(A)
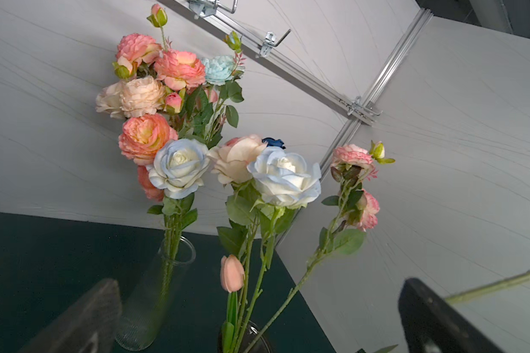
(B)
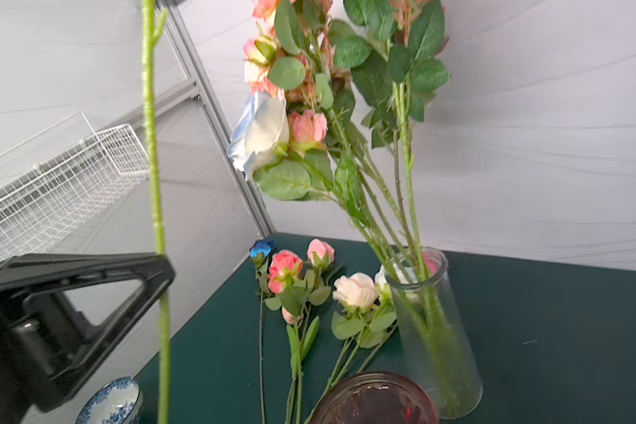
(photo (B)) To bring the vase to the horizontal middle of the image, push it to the left.
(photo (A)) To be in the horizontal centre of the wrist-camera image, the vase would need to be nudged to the right.
